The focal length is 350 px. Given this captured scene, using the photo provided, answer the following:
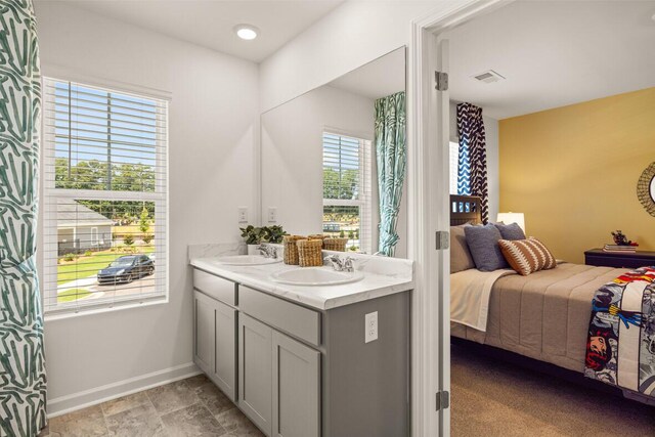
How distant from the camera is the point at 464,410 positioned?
7.18ft

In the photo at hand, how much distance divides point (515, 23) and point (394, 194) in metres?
1.81

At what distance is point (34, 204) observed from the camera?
75.2 inches

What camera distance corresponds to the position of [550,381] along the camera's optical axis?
8.46 ft

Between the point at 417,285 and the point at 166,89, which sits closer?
the point at 417,285

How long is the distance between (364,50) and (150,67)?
157 cm

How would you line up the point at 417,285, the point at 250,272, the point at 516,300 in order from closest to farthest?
the point at 417,285 → the point at 250,272 → the point at 516,300

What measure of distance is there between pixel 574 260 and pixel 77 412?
5.42m

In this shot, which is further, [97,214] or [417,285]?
[97,214]

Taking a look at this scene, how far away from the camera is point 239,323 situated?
2008mm

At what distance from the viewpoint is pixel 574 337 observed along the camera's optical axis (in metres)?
2.26

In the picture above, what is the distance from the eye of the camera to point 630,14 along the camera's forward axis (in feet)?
8.32

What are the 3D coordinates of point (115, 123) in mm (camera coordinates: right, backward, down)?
(-1458, -2428, -654)

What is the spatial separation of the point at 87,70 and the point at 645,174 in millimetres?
5556

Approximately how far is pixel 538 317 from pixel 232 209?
7.86ft

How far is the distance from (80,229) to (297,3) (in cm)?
200

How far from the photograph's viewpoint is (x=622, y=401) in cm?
231

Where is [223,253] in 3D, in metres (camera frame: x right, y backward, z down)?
(-0.83, -2.84, 0.28)

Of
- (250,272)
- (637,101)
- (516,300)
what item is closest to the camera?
(250,272)

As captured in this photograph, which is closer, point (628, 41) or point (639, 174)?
point (628, 41)

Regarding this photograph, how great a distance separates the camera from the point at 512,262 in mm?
2975

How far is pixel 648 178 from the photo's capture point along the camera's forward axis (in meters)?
4.07

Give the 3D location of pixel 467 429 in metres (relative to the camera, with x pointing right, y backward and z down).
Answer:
(0.79, -2.00, 1.19)
